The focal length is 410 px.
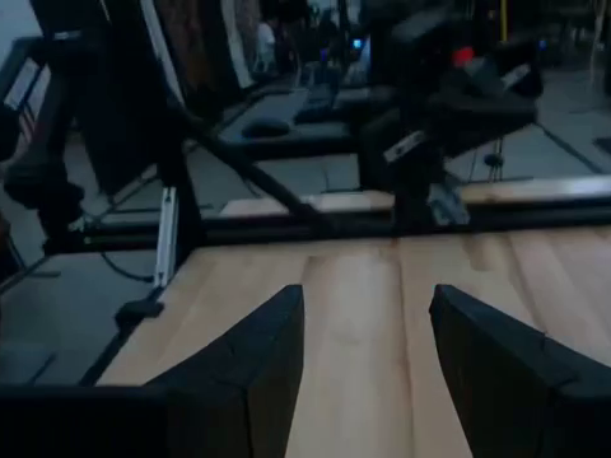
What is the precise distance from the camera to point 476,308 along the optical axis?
0.283 feet

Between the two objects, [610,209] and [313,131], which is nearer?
[610,209]

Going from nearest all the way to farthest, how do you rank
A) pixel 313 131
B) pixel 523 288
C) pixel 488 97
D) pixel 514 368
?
pixel 514 368
pixel 488 97
pixel 523 288
pixel 313 131

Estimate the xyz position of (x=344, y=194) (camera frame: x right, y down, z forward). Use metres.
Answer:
(0.075, -0.066, 0.780)

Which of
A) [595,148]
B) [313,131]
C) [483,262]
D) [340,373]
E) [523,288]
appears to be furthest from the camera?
[595,148]

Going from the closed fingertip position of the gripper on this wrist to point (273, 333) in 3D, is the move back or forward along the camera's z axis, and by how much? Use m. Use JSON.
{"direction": "back", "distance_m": 0.033}

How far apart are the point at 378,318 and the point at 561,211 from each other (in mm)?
351

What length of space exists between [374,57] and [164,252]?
1.316 feet

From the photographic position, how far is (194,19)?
3989mm

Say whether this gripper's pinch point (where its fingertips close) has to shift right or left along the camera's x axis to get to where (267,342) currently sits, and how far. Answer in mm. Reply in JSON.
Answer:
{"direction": "left", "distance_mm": 24}

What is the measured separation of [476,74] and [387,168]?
10.7cm

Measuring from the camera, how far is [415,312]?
18.62 inches

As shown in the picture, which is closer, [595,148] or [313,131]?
[313,131]

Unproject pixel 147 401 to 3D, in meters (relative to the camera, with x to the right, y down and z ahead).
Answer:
(-0.013, 0.015, 0.035)

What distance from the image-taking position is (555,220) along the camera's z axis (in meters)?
0.582

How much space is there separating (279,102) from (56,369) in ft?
3.237

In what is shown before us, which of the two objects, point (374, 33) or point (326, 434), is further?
point (374, 33)

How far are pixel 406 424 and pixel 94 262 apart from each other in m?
0.571

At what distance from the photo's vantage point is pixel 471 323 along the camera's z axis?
0.260ft

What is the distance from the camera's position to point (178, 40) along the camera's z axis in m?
3.858

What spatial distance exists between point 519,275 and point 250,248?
0.394m

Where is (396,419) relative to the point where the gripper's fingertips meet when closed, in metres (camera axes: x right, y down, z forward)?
(0.062, 0.148, 0.247)

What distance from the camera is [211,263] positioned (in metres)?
0.638

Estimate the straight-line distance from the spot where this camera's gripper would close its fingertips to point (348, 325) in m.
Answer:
0.378

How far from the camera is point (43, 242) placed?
74.1cm

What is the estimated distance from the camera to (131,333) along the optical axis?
0.519 m

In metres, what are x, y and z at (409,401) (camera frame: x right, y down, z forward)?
(0.095, 0.157, 0.369)
